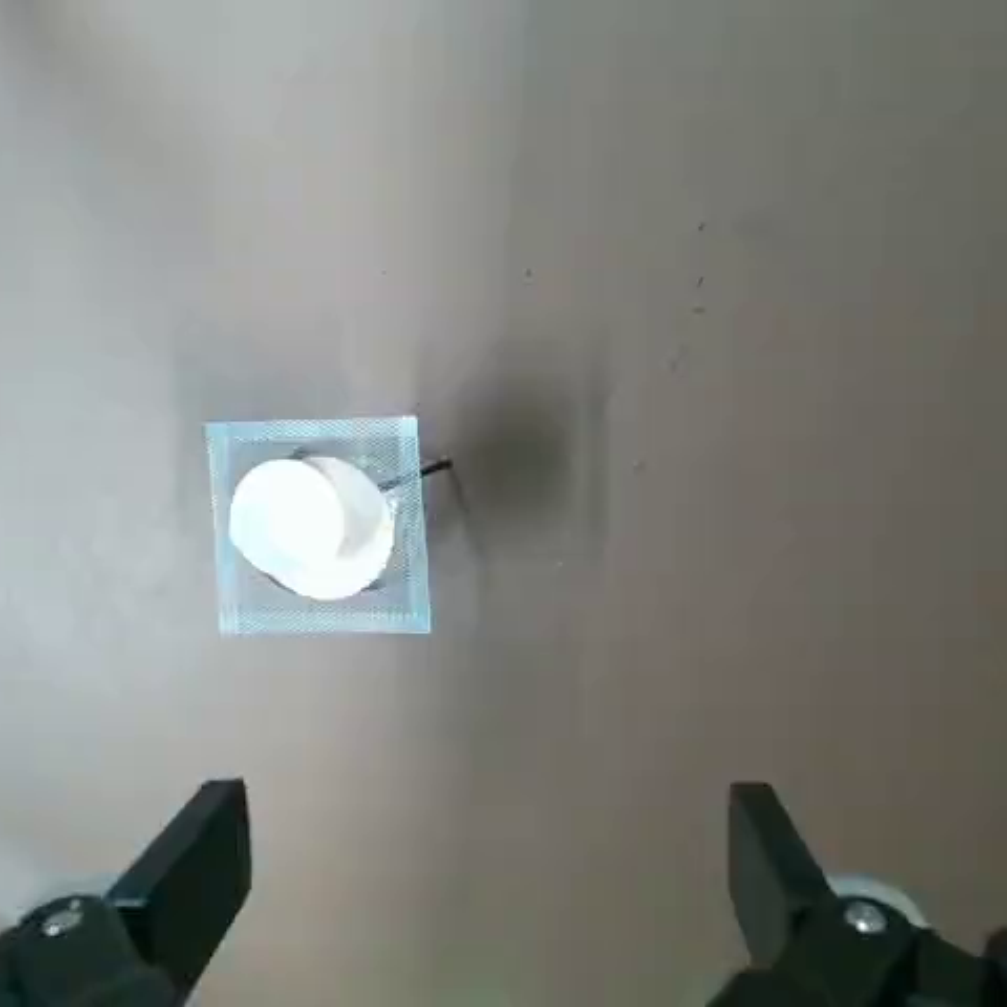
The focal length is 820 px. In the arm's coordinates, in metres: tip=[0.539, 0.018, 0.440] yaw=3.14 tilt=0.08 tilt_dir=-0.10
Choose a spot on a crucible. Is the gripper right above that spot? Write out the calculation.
Crucible: pixel (313, 527)
Spot straight below the gripper: (577, 516)
Offset right in the picture: about -0.141 m
Offset up in the picture: about 0.013 m
Picture right, in the arm's axes = (cos(yaw), sin(yaw)) = (cos(3.14), sin(3.14)) = (-1.000, 0.002)
Picture up, in the arm's axes = (-sin(yaw), cos(yaw)) = (-0.002, -1.000)
Move = offset right * picture right + offset up * picture up = -0.141 * (-1.000, 0.002) + 0.013 * (-0.002, -1.000) = (0.141, -0.013) m
Goal = tip + move = (0.539, 0.018) + (0.141, -0.013) = (0.680, 0.005) m
Length of the move = sqrt(0.141^2 + (-0.013)^2) = 0.142 m
Lined up (within 0.02 m)? 0.142 >= 0.02, so no
